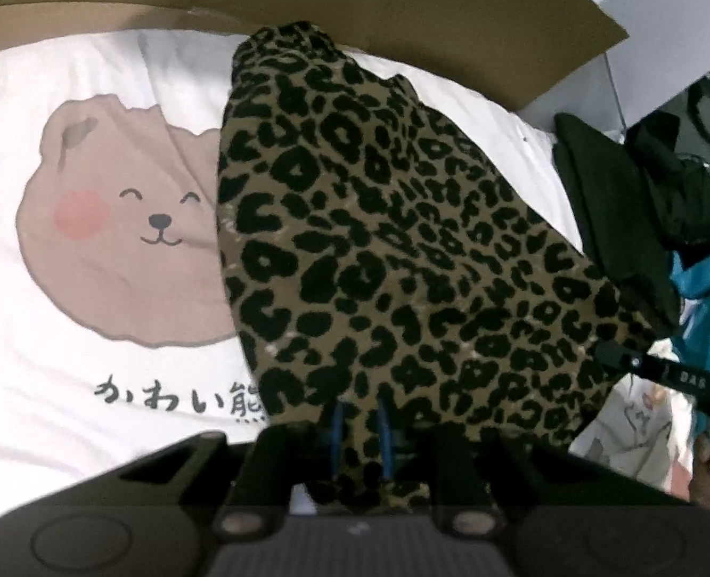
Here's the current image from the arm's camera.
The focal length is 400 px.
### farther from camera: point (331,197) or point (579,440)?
point (579,440)

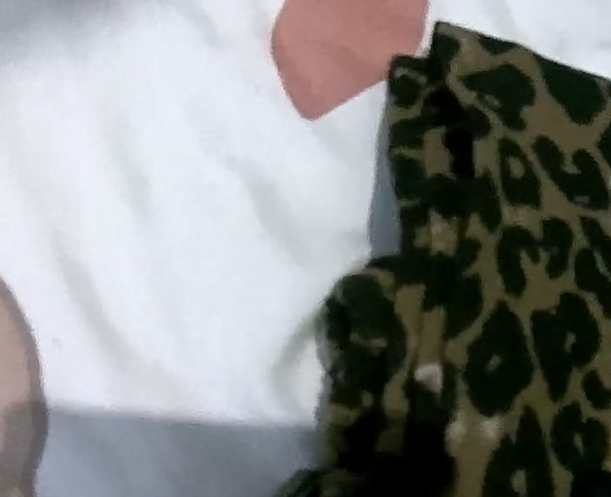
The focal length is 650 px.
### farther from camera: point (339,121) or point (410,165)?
point (339,121)

